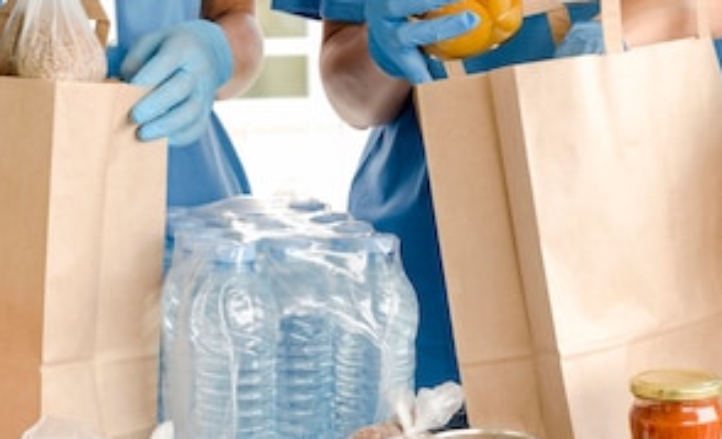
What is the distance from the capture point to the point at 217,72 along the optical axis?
1622 millimetres

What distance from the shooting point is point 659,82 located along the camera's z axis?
1399 millimetres

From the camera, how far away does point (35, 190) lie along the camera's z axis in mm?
1394

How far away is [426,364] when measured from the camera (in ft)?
6.22

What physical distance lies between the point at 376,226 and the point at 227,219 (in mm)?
411

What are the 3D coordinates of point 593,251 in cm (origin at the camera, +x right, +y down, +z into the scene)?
(19, 3, 137)

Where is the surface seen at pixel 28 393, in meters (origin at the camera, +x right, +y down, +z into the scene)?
(-0.28, 0.15, 1.43)

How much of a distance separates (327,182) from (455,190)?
3.36m

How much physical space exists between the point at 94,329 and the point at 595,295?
1.41 feet

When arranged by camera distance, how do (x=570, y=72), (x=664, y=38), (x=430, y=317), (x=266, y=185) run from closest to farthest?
(x=570, y=72), (x=664, y=38), (x=430, y=317), (x=266, y=185)

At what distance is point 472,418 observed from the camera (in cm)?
144

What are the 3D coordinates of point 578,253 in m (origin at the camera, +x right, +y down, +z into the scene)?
(0.18, 0.03, 1.36)

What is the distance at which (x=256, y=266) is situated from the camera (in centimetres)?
145

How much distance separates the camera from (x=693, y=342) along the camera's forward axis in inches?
56.9

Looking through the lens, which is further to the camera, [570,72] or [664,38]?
[664,38]

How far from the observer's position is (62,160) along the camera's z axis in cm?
139

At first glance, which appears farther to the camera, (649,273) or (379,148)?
(379,148)

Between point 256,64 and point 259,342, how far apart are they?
65 centimetres

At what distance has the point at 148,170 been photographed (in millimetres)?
1464

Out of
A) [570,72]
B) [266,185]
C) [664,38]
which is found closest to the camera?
[570,72]

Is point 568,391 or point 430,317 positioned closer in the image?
point 568,391

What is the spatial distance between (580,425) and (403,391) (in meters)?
0.15

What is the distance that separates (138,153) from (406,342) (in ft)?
1.01
